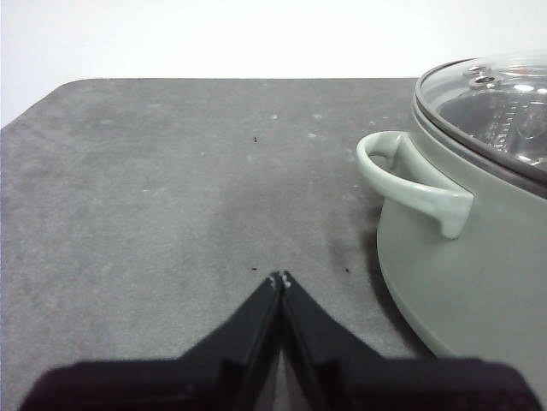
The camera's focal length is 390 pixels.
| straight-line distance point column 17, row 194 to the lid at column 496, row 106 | 0.440 m. |
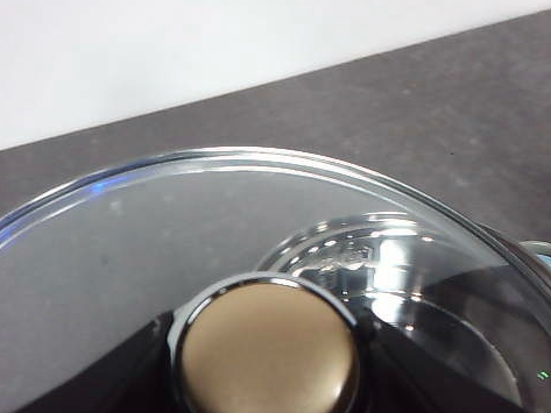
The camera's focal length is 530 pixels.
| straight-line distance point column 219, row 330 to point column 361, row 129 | 0.682 m. |
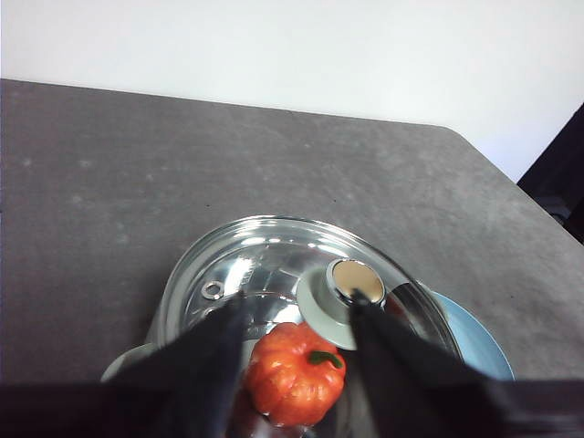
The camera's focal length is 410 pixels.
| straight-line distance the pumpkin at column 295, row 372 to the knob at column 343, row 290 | 0.084 m. |
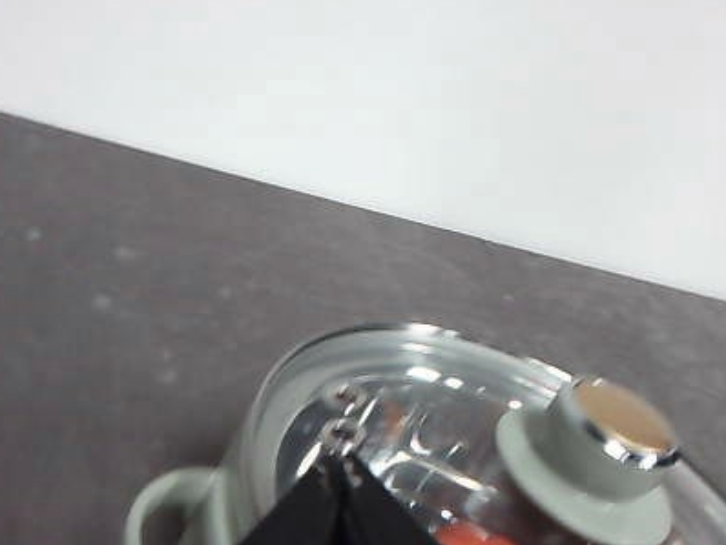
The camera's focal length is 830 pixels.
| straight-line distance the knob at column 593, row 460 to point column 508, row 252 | 0.674 m. |
